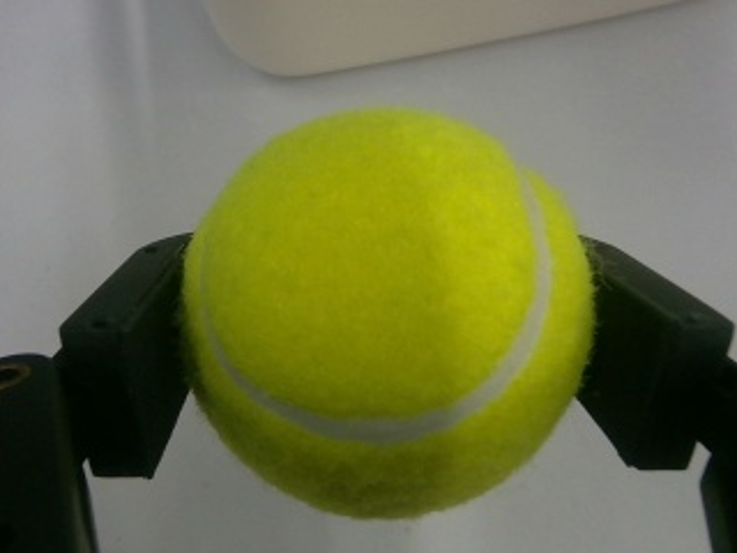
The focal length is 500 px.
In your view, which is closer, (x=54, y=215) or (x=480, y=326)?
(x=480, y=326)

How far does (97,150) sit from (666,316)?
214mm

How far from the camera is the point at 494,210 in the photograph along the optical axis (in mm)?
75

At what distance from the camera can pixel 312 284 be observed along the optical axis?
0.071 metres

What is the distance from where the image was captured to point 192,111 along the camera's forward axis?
0.209 metres

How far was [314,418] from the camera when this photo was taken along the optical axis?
6.9 centimetres

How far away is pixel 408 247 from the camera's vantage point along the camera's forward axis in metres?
0.071

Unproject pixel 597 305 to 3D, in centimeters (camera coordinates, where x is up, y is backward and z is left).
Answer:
(-0.5, -9.0, -4.0)

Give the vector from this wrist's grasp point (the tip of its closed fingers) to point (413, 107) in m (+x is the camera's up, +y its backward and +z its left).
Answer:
(0.079, -0.102, -0.018)

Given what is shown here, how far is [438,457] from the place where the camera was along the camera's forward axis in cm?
7.0

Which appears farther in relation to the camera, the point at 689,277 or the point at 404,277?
the point at 689,277

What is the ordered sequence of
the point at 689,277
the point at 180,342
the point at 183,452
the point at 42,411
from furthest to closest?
the point at 689,277
the point at 183,452
the point at 180,342
the point at 42,411

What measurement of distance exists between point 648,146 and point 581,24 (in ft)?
0.199

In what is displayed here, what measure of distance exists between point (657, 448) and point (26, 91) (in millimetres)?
255

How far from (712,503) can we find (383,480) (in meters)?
0.045

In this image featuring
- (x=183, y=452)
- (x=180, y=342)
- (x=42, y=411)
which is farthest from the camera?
(x=183, y=452)

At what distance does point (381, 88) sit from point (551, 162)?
0.258ft

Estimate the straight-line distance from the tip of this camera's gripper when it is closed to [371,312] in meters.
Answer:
0.043

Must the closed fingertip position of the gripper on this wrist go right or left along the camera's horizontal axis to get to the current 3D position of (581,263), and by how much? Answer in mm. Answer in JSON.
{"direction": "right", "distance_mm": 32}

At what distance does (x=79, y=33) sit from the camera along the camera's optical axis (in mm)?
211

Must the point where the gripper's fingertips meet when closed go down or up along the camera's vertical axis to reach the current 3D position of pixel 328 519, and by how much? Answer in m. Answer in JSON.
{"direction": "down", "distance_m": 0.088}

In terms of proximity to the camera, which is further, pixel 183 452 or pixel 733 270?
pixel 733 270

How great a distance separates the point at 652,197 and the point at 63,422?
22.8cm

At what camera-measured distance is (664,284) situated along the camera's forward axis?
3.33 inches

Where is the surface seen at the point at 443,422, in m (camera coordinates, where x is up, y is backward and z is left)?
(-0.020, -0.069, -0.010)

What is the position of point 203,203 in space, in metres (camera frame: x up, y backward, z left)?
(0.030, -0.205, 0.069)

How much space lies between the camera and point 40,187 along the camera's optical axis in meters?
0.202
